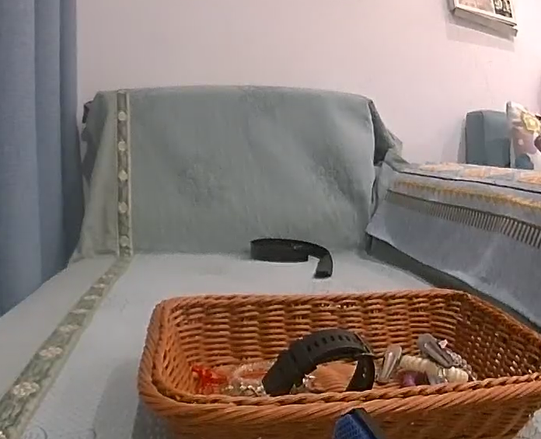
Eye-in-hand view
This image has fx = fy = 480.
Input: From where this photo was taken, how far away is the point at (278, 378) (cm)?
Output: 26.8 centimetres
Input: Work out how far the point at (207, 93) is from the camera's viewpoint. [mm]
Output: 1269 millimetres
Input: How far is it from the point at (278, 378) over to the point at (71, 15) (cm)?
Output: 133.9 centimetres
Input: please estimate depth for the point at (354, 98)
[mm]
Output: 1364 millimetres
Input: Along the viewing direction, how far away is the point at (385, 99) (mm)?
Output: 1494 millimetres
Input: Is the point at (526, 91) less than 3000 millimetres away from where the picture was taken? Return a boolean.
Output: True
